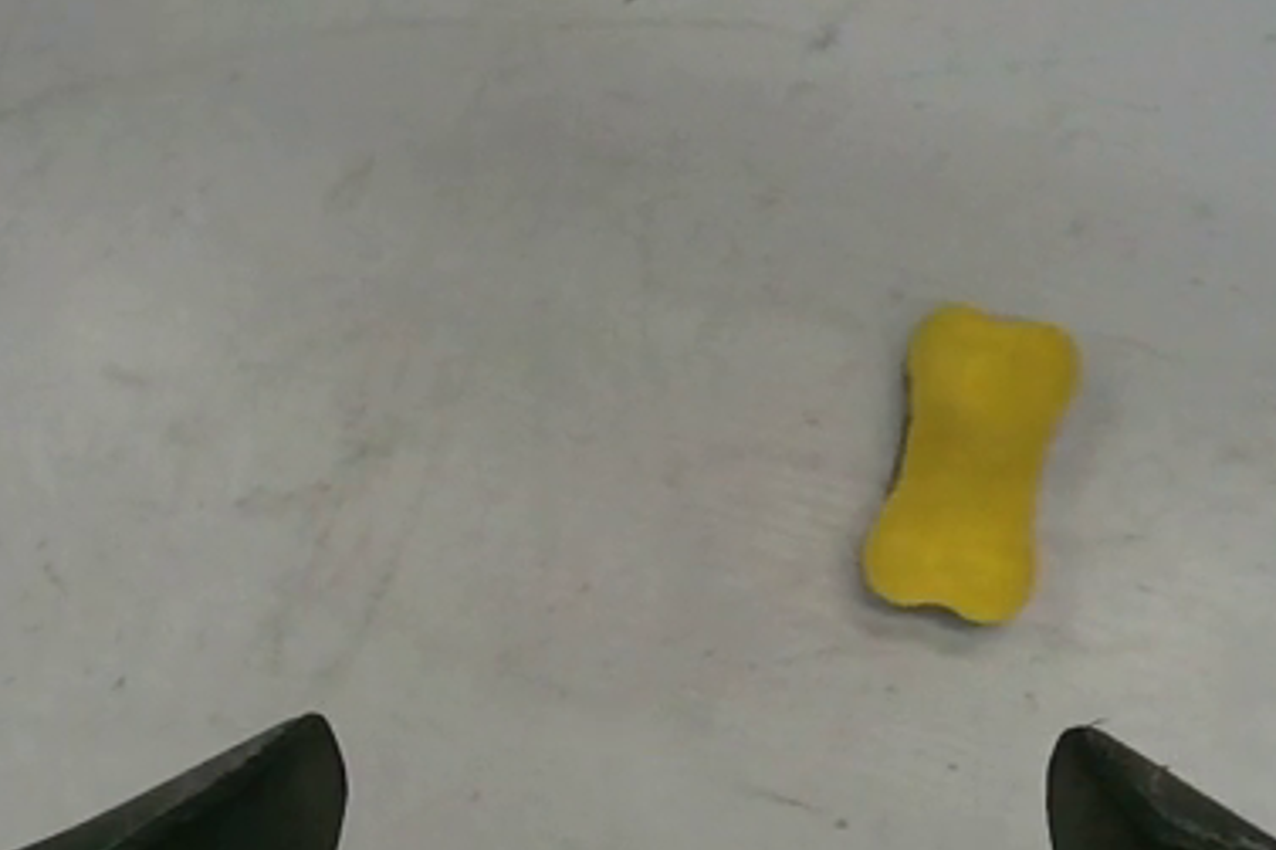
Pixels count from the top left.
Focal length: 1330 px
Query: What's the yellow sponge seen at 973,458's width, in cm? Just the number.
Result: 3.3
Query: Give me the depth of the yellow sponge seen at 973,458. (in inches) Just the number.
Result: 12.2
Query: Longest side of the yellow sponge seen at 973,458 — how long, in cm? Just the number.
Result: 7.1
